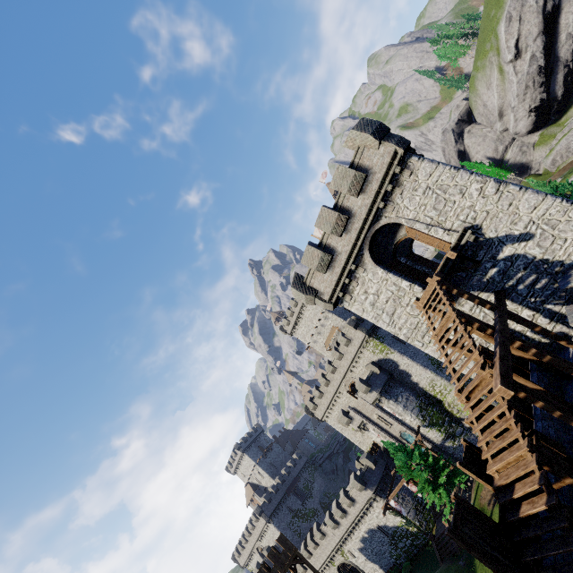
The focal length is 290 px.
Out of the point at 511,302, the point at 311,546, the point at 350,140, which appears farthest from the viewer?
the point at 311,546

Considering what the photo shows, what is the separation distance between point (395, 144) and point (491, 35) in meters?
64.6

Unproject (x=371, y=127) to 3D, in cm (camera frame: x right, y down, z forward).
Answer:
(471, -884, 1594)

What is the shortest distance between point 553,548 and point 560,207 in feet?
43.5

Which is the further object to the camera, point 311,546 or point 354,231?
point 311,546

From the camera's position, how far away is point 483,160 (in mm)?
69438

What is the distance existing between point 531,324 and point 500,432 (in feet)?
17.7

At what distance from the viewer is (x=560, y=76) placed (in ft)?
168

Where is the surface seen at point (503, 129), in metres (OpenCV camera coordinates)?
(47.01, -34.02, 62.03)

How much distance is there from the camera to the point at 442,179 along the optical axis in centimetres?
1515

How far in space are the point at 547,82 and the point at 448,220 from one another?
6281 cm

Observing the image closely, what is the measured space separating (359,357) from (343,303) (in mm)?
31589

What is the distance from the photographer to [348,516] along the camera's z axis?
44500 mm

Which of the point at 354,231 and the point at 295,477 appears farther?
the point at 295,477

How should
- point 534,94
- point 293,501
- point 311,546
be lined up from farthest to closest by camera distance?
point 293,501 → point 534,94 → point 311,546

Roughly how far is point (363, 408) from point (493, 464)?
3988 cm

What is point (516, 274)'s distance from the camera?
14.2m

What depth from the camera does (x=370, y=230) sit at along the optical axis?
1739 cm

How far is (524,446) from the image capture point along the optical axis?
293 inches

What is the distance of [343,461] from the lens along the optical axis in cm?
7906

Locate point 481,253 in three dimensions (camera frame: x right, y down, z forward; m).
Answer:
(10.08, -1.69, 14.83)

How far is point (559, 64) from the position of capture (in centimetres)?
5038

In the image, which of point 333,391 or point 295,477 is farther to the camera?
point 295,477
